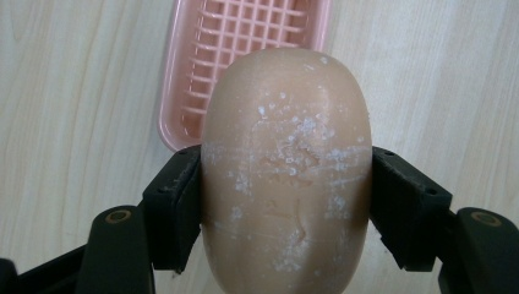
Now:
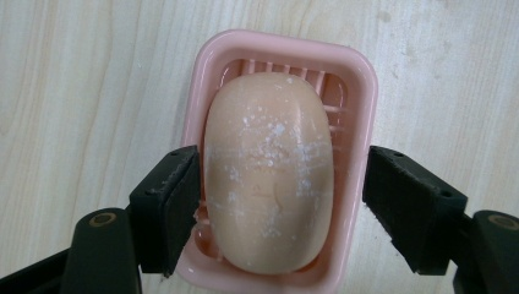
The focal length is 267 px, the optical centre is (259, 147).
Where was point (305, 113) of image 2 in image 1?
moved
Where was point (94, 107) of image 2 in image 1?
[97, 17]
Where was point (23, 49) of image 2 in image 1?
out of view
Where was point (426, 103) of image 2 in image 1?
[384, 18]
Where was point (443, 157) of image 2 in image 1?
[398, 65]
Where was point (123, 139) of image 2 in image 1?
[121, 46]
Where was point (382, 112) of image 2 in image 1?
[346, 24]
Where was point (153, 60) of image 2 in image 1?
out of view
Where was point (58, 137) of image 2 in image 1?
[64, 44]
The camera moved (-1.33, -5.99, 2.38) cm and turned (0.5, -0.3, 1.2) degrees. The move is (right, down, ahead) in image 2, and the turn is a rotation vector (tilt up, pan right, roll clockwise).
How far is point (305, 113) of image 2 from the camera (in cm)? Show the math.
Same point in image 1: it moved, so can't triangulate
Estimated depth ≈ 9.1 cm
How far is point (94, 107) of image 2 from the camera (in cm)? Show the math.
Same point in image 1: (97, 17)
Lens distortion: small
Without the rotation = (97, 17) rotated by (-0.5, 0.3, -1.2) degrees = (97, 24)
Shift in y = 24 - 107 = -83 px
Pixels from centre = 24 - 147 = -123 px
Depth = (focal length · move down - pixels from centre · move ahead) / shift = (267 · (-5.99) - (-123) · 2.38) / (-83) = (-1599.33 - (-292.74)) / (-83) = -1306.59 / (-83) = 15.7 cm
